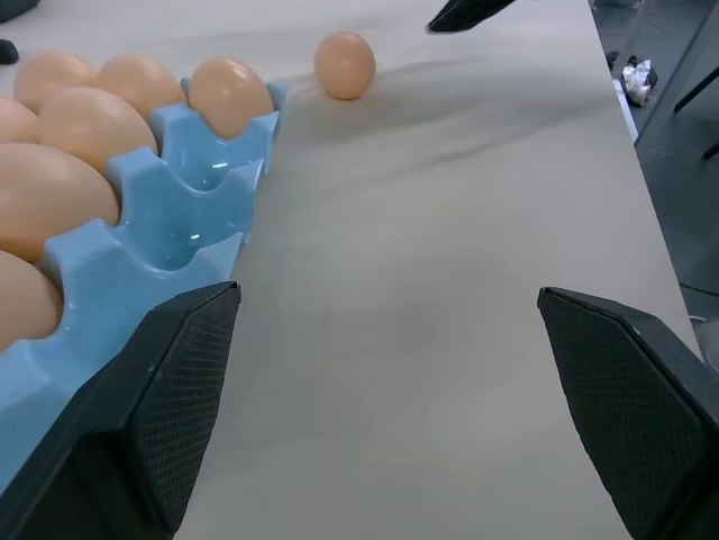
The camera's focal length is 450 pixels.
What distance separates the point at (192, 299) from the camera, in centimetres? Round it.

Somewhere near 8 centimetres.

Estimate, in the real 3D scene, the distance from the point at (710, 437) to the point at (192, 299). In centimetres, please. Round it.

I get 8 centimetres.

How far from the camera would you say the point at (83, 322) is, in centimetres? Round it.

Approximately 13 centimetres.

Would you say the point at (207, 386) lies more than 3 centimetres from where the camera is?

yes

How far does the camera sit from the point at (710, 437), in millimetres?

Looks like 56 millimetres.

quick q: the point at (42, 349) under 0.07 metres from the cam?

no

